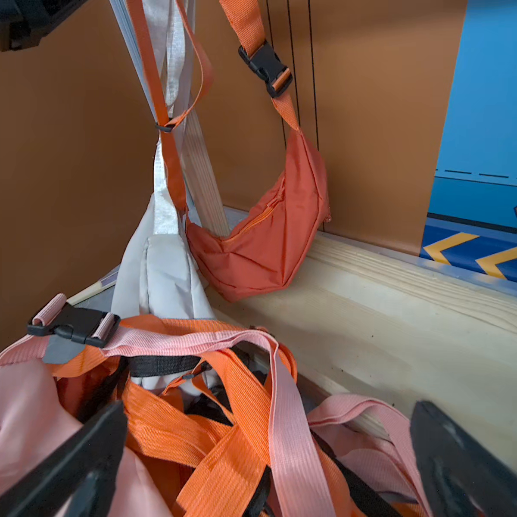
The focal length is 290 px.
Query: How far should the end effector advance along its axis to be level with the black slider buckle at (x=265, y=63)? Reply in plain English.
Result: Along the tool axis, the black slider buckle at (x=265, y=63) sits beyond the tool tip by 14.2 inches.
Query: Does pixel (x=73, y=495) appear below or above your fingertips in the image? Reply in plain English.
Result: Pixel (x=73, y=495) appears below the fingertips in the image.
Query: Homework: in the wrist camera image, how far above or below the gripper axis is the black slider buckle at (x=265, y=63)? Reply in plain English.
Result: On the wrist cam picture, the black slider buckle at (x=265, y=63) is away from where the fingers aim, vertically, by 4.9 inches up.
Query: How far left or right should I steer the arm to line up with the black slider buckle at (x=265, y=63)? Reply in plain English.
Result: Seen from the wrist camera, the black slider buckle at (x=265, y=63) is offset from the fingertips by 0.3 inches to the left.
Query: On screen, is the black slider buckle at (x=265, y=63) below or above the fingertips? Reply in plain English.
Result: The black slider buckle at (x=265, y=63) appears above the fingertips in the image.
